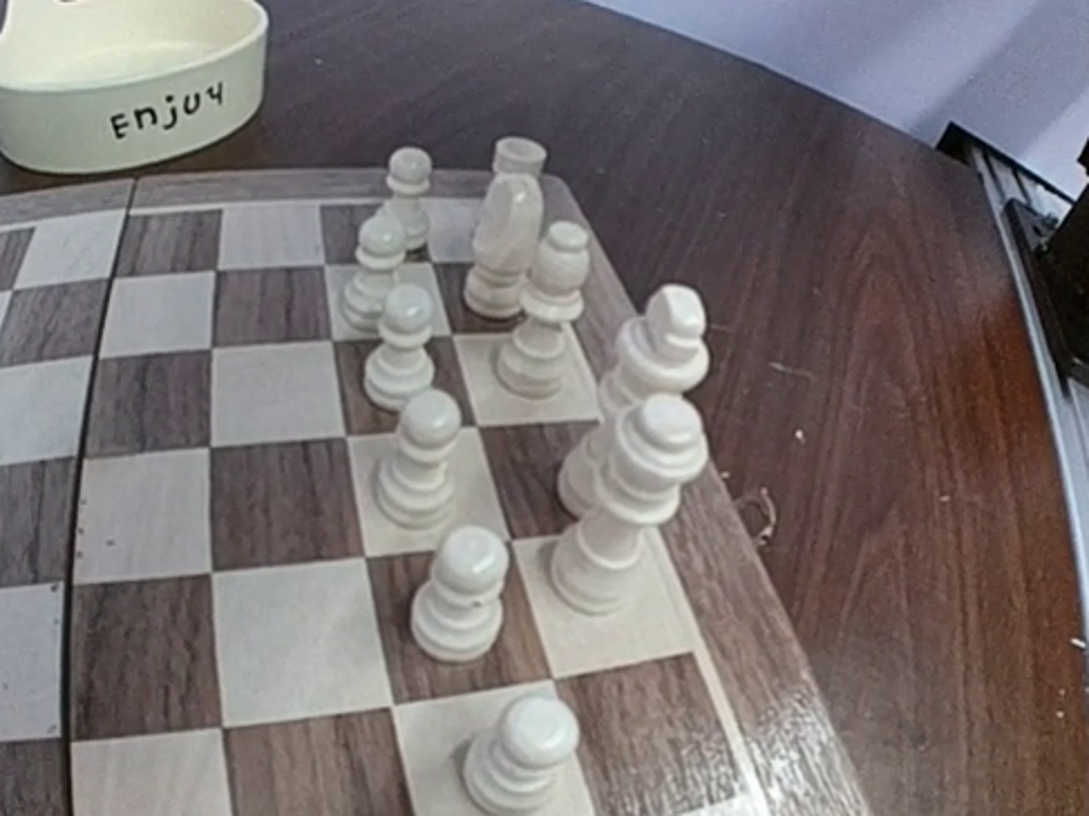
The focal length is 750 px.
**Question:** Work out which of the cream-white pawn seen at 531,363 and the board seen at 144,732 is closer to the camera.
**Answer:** The board

